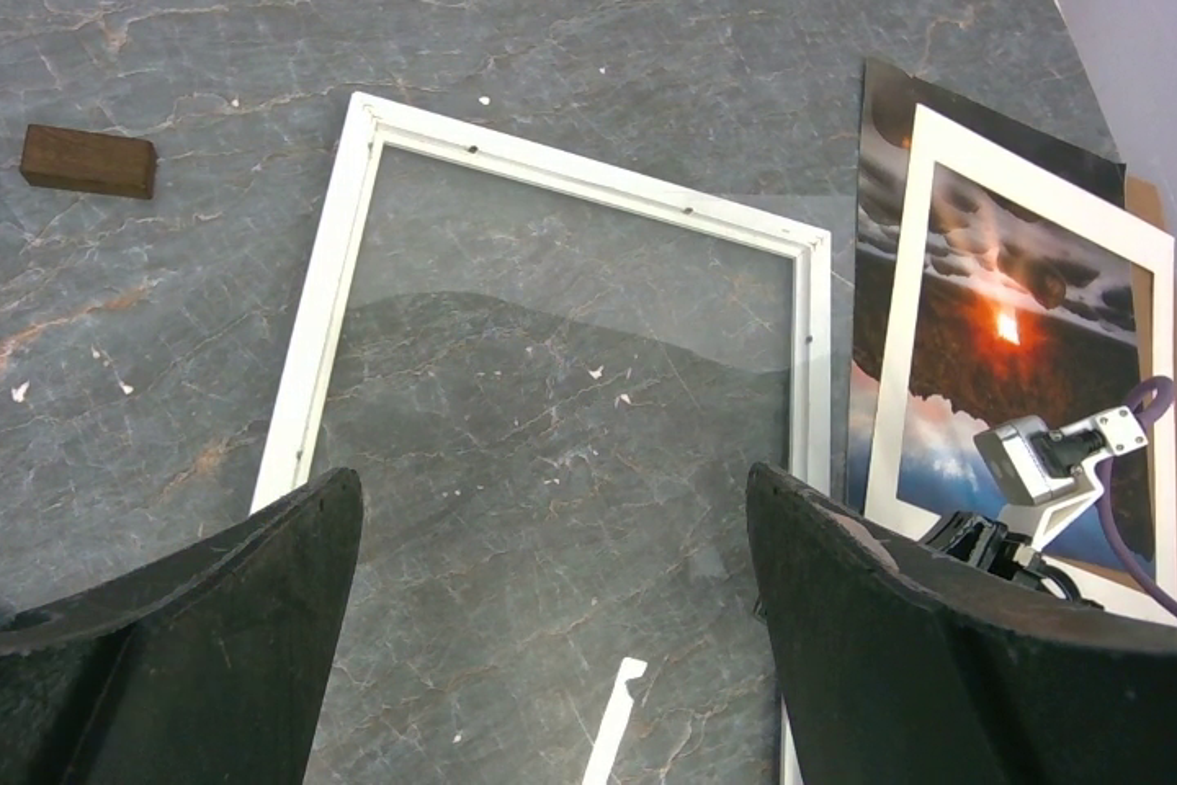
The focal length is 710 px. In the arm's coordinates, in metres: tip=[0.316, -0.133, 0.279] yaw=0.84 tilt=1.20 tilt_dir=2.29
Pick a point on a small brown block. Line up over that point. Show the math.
Small brown block: pixel (71, 159)
Going straight down, the gripper lands at: (421, 566)
Gap right in the picture ~ -0.200 m
Gap up in the picture ~ 0.209 m
Picture right, in the arm's axes = (cos(yaw), sin(yaw)) = (cos(0.84), sin(0.84)) = (0.667, 0.745)
Picture up, in the arm's axes = (-sin(yaw), cos(yaw)) = (-0.745, 0.667)
Move = gap right * picture right + gap up * picture up = -0.200 * (0.667, 0.745) + 0.209 * (-0.745, 0.667) = (-0.289, -0.010) m
Target = tip + move = (0.316, -0.133) + (-0.289, -0.010) = (0.027, -0.143) m
Distance to move = sqrt((-0.289)**2 + (-0.010)**2) = 0.289 m
Lined up already (within 0.02 m)? 0.289 >= 0.02, so no
